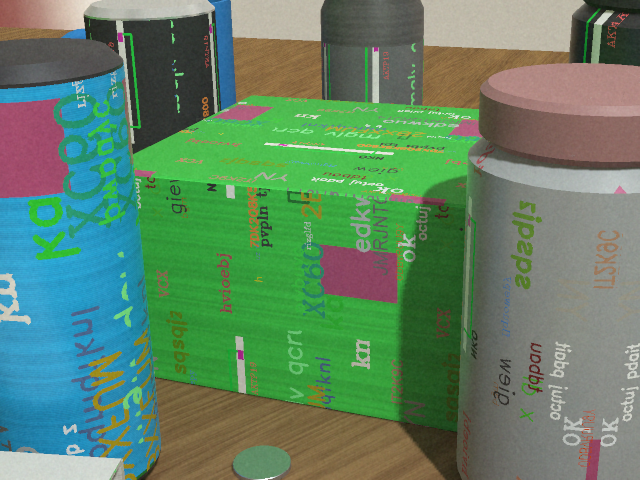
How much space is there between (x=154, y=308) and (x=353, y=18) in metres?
0.20

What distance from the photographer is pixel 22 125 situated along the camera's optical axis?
0.23 m

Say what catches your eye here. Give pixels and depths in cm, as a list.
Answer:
- coin (262, 463): 29.5 cm

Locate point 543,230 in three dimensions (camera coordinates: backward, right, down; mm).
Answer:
(-227, 55, -2)

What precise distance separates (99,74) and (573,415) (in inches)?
6.01

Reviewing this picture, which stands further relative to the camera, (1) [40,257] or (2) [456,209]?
(2) [456,209]

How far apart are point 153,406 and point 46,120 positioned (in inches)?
3.96

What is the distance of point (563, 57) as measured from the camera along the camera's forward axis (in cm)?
441.9

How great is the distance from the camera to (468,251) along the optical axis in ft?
0.83

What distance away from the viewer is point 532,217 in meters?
0.23

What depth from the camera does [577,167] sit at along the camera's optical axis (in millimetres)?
222

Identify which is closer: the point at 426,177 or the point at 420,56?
the point at 426,177

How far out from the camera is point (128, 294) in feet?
0.87

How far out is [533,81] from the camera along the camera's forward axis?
243 mm

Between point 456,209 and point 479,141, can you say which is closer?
point 479,141

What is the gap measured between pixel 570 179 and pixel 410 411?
12.3 cm

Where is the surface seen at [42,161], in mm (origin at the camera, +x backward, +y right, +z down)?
(-236, -71, -20)

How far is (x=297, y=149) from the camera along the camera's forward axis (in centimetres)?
34.6
